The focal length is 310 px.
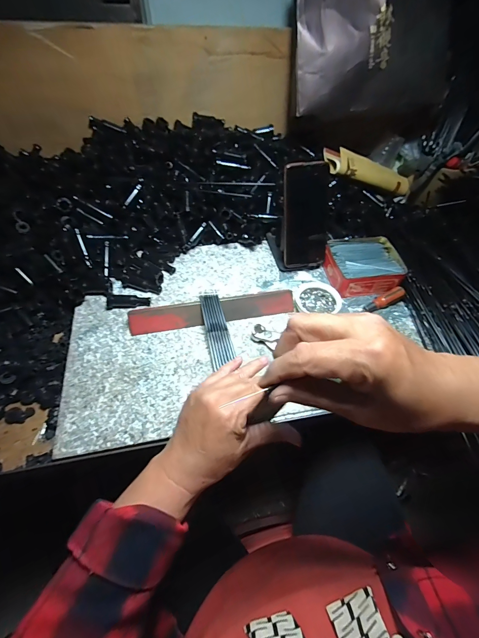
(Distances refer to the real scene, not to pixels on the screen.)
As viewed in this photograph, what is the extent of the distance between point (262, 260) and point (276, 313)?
133mm

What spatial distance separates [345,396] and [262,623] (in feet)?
0.679

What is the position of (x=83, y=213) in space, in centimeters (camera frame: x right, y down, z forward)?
(-27.3, -18.6, 55.2)

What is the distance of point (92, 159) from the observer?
0.579 metres

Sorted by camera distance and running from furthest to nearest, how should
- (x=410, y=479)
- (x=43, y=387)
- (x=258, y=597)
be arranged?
1. (x=410, y=479)
2. (x=43, y=387)
3. (x=258, y=597)

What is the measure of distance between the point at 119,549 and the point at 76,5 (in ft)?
2.995

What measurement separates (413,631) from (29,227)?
681 millimetres

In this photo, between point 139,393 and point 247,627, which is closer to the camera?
point 247,627

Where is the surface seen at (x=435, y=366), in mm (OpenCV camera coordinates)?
(124, 30, 188)

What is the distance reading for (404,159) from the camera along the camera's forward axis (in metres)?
0.704

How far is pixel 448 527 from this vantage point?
80.6cm

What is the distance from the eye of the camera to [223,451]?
10.69 inches

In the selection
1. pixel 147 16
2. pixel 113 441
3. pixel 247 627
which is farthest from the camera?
pixel 147 16

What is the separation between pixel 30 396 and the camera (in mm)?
438

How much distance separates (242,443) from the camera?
0.278 meters

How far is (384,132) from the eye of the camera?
69.3 cm

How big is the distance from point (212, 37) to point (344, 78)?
0.821ft

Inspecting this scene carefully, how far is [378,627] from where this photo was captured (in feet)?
0.736

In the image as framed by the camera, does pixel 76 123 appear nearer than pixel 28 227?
No

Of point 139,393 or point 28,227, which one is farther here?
point 28,227

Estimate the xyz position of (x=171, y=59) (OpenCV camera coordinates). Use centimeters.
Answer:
(-12.5, -48.0, 57.1)

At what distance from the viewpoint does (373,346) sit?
16.7cm

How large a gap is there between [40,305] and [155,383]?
24.2 cm
